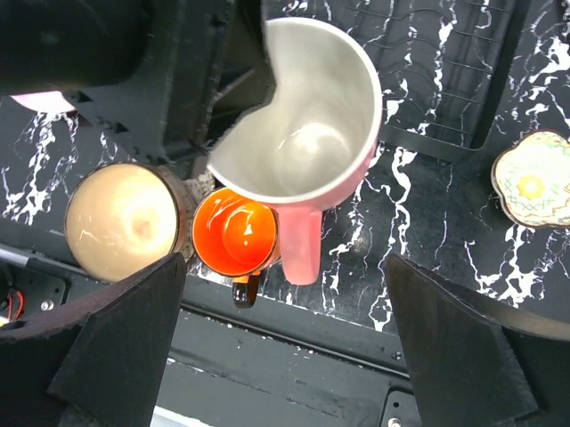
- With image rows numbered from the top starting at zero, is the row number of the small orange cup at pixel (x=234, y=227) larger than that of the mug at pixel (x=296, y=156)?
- yes
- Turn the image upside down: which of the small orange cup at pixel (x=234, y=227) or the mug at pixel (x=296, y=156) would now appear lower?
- the mug
